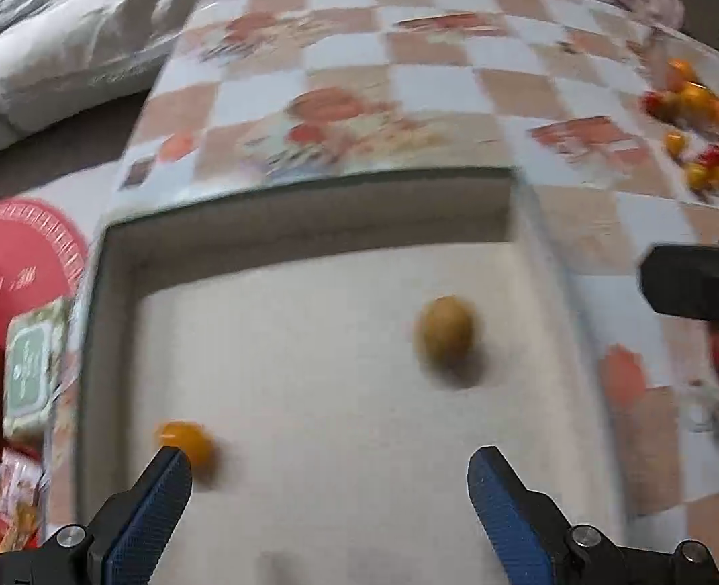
camera depth of the point at <550, 304> (inches): 6.8
deeper object, the point at <299, 442> vs the point at <240, 195>: point at <240, 195>
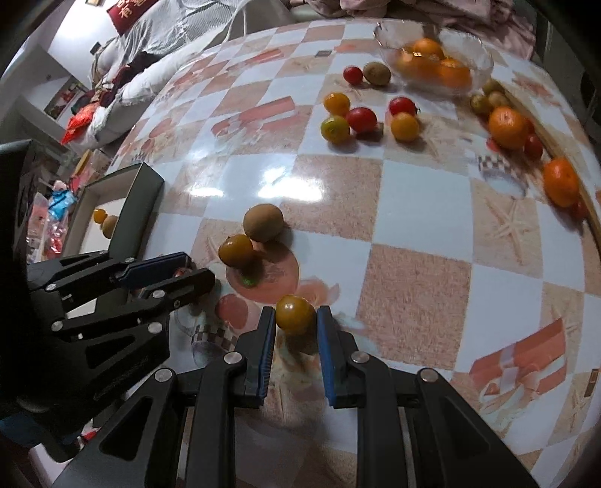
camera depth of the point at <97, 238> (inches): 9.2
deeper object, the point at <423, 289> vs the point at <342, 390>: point at <423, 289>
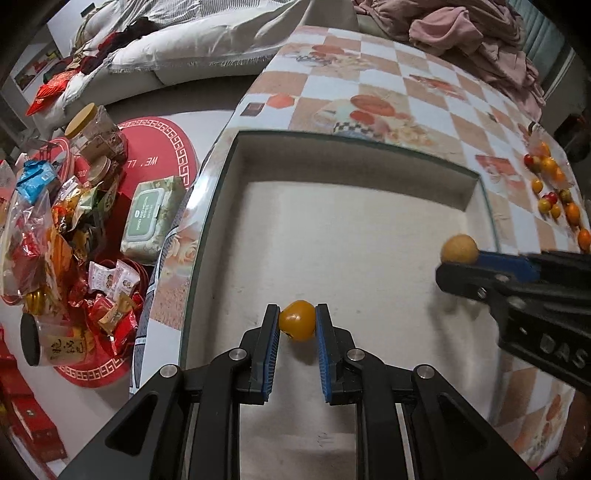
camera depth of the point at <342, 228> (inches): 6.3
deeper object, the point at <328, 76> vs the point at <424, 183>: point at <328, 76>
